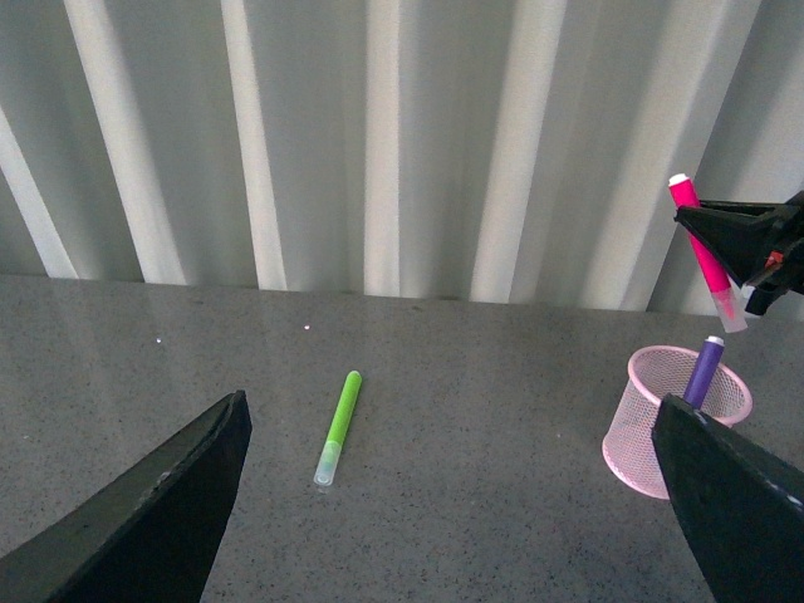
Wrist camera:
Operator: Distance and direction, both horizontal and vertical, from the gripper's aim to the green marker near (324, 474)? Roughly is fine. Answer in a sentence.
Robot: Shift 3 in left and 10 in down.
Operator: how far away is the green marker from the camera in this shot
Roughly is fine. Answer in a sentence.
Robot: It's roughly 16 in from the lens.
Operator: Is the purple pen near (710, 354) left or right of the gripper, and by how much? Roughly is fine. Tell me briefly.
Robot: From here, 9 in right.
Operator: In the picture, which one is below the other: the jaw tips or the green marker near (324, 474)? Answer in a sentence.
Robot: The green marker near (324, 474) appears below the jaw tips in the picture.
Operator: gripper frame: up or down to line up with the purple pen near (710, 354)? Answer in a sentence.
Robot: Move the gripper down.
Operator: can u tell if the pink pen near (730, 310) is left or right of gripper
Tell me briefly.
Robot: Right.
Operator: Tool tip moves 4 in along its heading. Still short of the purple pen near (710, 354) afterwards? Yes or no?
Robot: yes
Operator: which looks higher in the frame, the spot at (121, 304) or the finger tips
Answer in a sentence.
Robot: The spot at (121, 304) is higher in the frame.
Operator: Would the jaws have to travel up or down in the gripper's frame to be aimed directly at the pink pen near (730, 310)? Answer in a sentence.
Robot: Move down.
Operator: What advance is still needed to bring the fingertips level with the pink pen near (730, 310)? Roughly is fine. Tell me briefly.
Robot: Roughly 9 in ahead of the tips.
